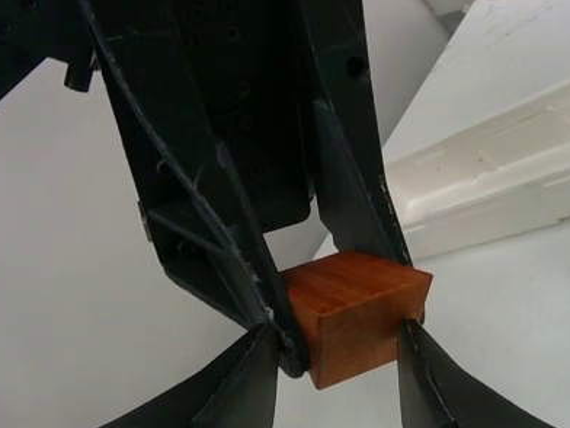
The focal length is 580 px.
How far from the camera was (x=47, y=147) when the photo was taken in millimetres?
673

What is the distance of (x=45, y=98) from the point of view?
0.667 metres

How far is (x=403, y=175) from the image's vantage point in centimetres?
57.7

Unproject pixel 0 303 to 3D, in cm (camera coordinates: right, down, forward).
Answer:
(-31.3, 10.1, 67.1)

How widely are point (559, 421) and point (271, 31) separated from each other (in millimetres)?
302

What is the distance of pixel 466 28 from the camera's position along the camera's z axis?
75.0cm

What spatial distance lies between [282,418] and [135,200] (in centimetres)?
31.7

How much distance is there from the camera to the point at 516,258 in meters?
0.451

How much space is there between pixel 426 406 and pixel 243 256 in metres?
0.078

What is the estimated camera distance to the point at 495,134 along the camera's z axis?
0.492 m

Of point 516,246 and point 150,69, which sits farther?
point 516,246

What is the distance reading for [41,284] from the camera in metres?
0.687

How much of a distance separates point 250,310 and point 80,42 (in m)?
0.136

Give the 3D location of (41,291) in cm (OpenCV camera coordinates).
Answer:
(-27.6, 9.0, 68.7)

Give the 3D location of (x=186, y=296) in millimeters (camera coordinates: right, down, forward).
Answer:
(-126, 108, 762)

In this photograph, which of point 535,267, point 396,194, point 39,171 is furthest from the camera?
point 39,171

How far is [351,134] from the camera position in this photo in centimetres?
17.3

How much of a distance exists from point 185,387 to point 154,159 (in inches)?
4.11

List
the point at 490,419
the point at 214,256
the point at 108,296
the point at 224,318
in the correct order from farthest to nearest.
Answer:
1. the point at 224,318
2. the point at 108,296
3. the point at 214,256
4. the point at 490,419

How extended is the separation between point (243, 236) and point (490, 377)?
1.047 ft

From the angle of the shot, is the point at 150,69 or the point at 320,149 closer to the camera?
the point at 150,69

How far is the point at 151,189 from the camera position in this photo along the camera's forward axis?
0.635 feet

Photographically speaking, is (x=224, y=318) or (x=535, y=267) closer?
(x=535, y=267)
